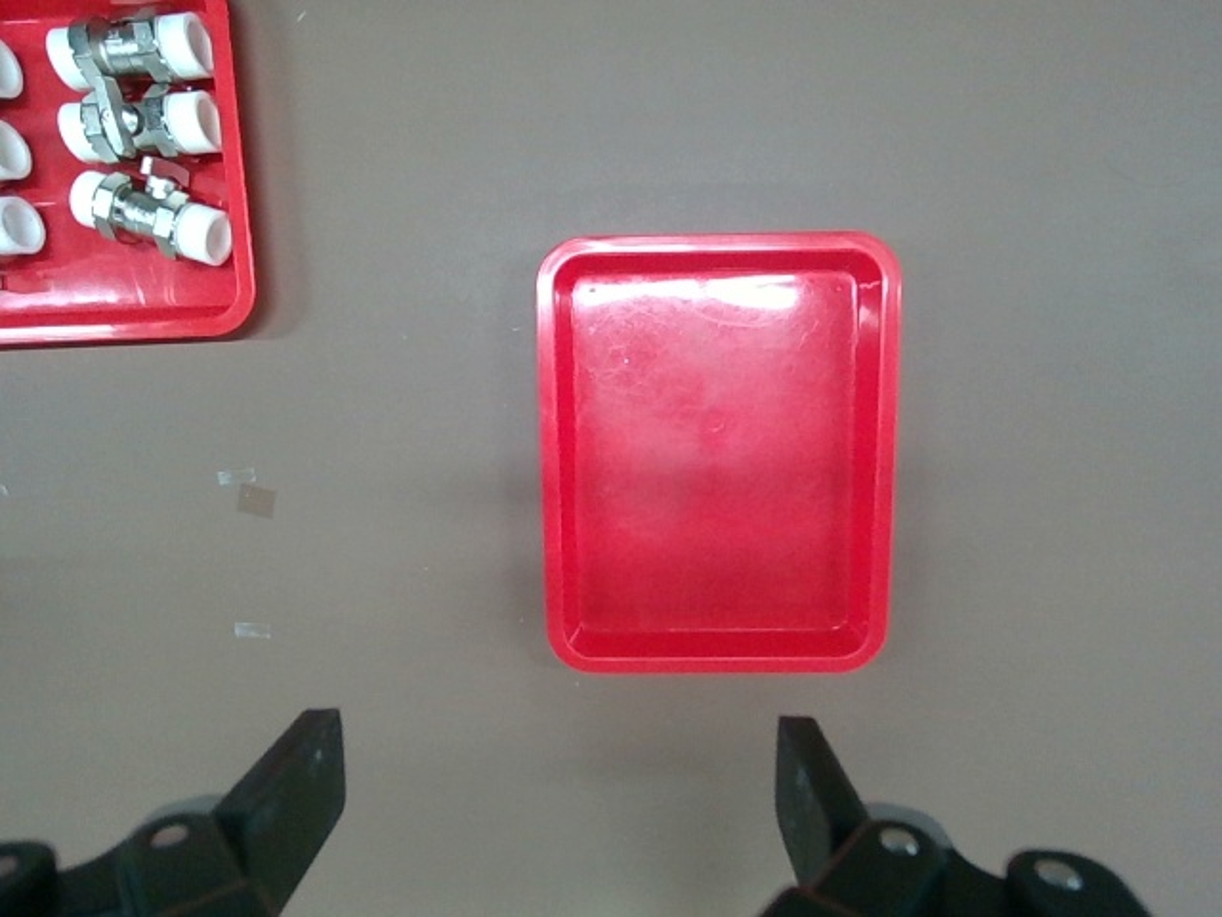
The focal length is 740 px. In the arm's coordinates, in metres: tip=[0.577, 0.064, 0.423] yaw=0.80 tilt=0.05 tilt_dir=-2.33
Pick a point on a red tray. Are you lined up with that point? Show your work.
Red tray: pixel (716, 447)
Where the gripper would land: (624, 474)
Gap right in the image ≈ 0.072 m
Gap up in the image ≈ 0.022 m
Image right, in the arm's axes = (cos(yaw), sin(yaw)) = (cos(0.80), sin(0.80)) = (0.697, 0.717)
Image up, in the arm's axes = (-sin(yaw), cos(yaw)) = (-0.717, 0.697)
Move = gap right × image right + gap up × image up = 0.072 × (0.697, 0.717) + 0.022 × (-0.717, 0.697) = (0.034, 0.067) m
Goal = tip + move = (0.577, 0.064) + (0.034, 0.067) = (0.611, 0.131) m
Distance to move = √(0.034² + 0.067²) = 0.075 m
Lined up (within 0.02 m)? 0.075 ≥ 0.02, so no
